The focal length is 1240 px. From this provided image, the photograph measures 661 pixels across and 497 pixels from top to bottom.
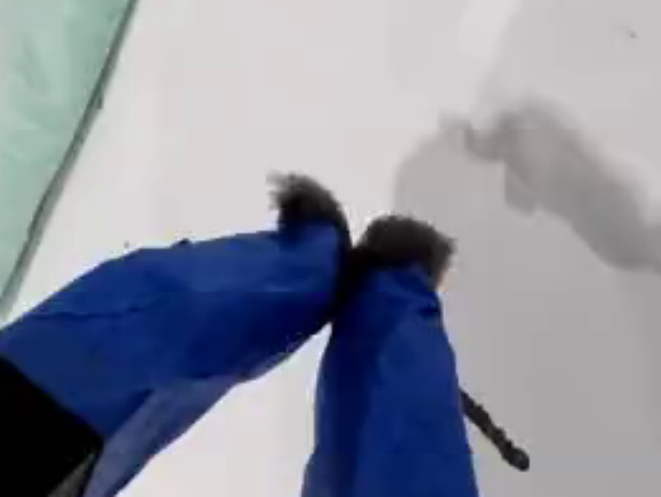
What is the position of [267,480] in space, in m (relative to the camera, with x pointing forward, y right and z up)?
(0.242, -0.013, -0.046)

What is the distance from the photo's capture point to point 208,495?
0.837ft

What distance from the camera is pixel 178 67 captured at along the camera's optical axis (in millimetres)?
249

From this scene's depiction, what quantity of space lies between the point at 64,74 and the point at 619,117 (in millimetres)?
132

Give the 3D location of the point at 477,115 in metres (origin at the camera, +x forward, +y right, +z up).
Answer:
(0.199, 0.023, 0.021)

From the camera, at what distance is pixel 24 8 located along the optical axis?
0.900 ft

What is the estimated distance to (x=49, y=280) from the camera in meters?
0.288

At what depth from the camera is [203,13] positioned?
0.242 meters

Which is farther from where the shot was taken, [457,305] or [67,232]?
[67,232]

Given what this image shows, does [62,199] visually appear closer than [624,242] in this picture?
No

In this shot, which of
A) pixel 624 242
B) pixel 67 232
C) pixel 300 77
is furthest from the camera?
pixel 67 232

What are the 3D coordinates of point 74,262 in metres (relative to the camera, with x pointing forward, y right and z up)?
(0.279, -0.057, -0.003)

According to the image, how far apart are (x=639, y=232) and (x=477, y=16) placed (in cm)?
4.4

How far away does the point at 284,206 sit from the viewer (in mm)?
230

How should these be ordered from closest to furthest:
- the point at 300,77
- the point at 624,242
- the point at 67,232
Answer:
1. the point at 624,242
2. the point at 300,77
3. the point at 67,232

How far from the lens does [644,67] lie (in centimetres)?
17.8

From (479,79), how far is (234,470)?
0.318 feet

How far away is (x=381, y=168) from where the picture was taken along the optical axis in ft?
0.703

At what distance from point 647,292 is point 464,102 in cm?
4.4

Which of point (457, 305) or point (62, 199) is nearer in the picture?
point (457, 305)

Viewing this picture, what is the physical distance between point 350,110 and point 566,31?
4.5 centimetres

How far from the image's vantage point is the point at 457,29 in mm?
201
